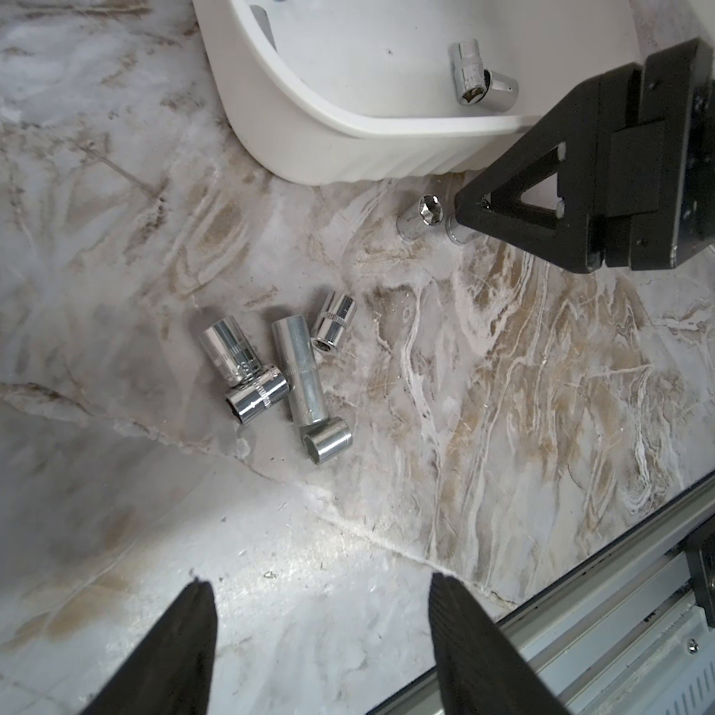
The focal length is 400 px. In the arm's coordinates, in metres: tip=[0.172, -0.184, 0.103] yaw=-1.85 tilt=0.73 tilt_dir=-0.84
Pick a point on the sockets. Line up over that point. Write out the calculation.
Sockets: at (292, 378)
Going straight down, the gripper lands at: (234, 520)
Error right in the picture ≈ 0.022 m
Error up in the picture ≈ 0.058 m
Picture right, in the arm's axes = (cos(yaw), sin(yaw)) = (cos(-1.85), sin(-1.85)) = (-0.276, -0.961)
Picture up, in the arm's axes = (-sin(yaw), cos(yaw)) = (0.961, -0.276)
Move = error right * picture right + error up * picture up = 0.022 * (-0.276, -0.961) + 0.058 * (0.961, -0.276) = (0.050, -0.037) m
Goal = tip + move = (0.172, -0.184) + (0.050, -0.037) = (0.222, -0.221) m
Distance to move = sqrt(0.050^2 + (-0.037)^2) = 0.062 m
Lined up to begin with (within 0.02 m)? 0.062 >= 0.02, so no
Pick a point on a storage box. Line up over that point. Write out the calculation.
Storage box: at (292, 123)
Going straight down, the gripper lands at: (234, 520)
Error right in the picture ≈ 0.006 m
Error up in the picture ≈ 0.143 m
Picture right, in the arm's axes = (cos(yaw), sin(yaw)) = (cos(-1.85), sin(-1.85)) = (-0.276, -0.961)
Picture up, in the arm's axes = (-sin(yaw), cos(yaw)) = (0.961, -0.276)
Move = error right * picture right + error up * picture up = 0.006 * (-0.276, -0.961) + 0.143 * (0.961, -0.276) = (0.136, -0.045) m
Goal = tip + move = (0.172, -0.184) + (0.136, -0.045) = (0.308, -0.229) m
Distance to move = sqrt(0.136^2 + (-0.045)^2) = 0.143 m
Lined up to begin with (within 0.02 m)? 0.143 >= 0.02, so no
